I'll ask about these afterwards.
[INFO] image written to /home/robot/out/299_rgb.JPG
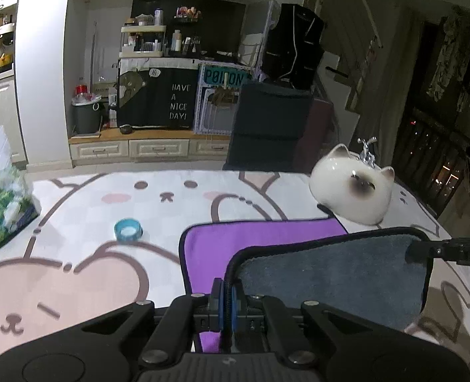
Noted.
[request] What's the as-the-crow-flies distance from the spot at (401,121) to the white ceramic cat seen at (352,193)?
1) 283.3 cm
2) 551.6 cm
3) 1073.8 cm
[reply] 1
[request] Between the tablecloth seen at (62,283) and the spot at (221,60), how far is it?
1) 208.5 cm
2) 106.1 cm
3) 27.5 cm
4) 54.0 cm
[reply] 1
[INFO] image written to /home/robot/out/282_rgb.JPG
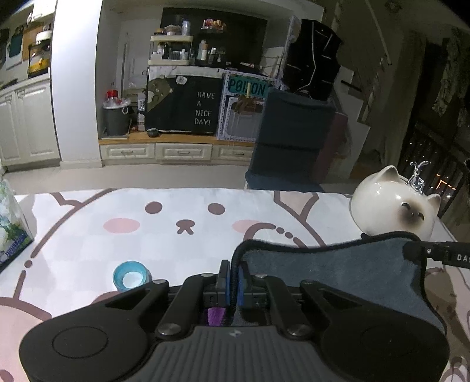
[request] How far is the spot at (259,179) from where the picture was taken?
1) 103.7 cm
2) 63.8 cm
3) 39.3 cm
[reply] 1
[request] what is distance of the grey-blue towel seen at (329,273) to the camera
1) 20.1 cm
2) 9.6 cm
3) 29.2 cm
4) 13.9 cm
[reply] 1
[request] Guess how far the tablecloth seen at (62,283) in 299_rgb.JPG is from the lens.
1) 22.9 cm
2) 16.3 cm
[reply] 1
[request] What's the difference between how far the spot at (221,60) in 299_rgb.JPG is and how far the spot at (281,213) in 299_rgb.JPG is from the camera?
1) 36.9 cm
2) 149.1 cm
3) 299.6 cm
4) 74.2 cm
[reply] 2
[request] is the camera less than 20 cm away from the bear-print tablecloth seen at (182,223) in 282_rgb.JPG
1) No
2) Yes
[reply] 1
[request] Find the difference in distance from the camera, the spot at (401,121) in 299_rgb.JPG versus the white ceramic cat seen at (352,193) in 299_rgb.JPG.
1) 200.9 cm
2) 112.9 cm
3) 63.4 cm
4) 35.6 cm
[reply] 1
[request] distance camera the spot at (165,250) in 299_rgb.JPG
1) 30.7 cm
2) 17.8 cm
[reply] 1
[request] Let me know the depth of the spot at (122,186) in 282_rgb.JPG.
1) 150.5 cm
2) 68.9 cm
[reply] 1
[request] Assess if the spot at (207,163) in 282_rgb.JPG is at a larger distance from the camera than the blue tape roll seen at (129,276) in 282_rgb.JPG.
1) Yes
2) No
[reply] 1
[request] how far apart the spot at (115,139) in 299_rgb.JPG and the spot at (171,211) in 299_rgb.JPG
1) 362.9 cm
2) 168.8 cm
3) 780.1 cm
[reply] 2
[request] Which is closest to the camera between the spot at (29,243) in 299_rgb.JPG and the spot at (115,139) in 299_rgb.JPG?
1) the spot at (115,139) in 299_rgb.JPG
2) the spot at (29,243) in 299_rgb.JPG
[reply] 2
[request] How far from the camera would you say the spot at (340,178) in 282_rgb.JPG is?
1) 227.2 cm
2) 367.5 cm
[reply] 1
